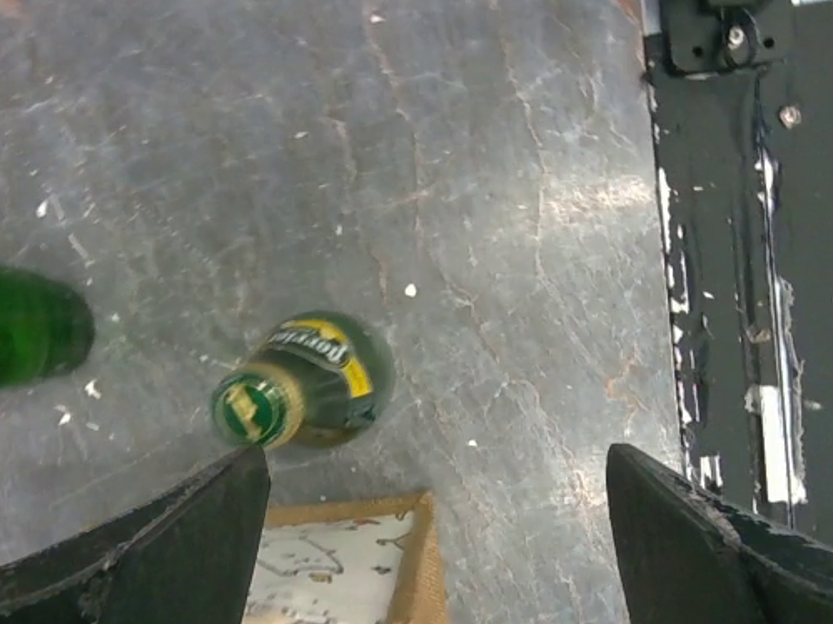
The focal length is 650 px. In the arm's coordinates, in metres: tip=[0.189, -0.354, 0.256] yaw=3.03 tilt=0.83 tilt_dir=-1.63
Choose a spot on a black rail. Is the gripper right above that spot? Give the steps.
Black rail: pixel (750, 304)
Where the gripper would land: (457, 381)
Offset right in the picture ≈ 0.173 m
Offset up in the picture ≈ 0.046 m
Picture right, in the arm's axes = (cos(yaw), sin(yaw)) = (cos(3.03), sin(3.03)) = (-0.994, 0.111)
Picture up, in the arm's axes = (-sin(yaw), cos(yaw)) = (-0.111, -0.994)
Move = offset right × picture right + offset up × picture up = 0.173 × (-0.994, 0.111) + 0.046 × (-0.111, -0.994) = (-0.177, -0.027) m
Goal = tip + move = (0.189, -0.354) + (-0.177, -0.027) = (0.012, -0.381) m
Length of the move = √((-0.177)² + (-0.027)²) = 0.179 m
Lined up (within 0.02 m)? 0.179 ≥ 0.02, so no
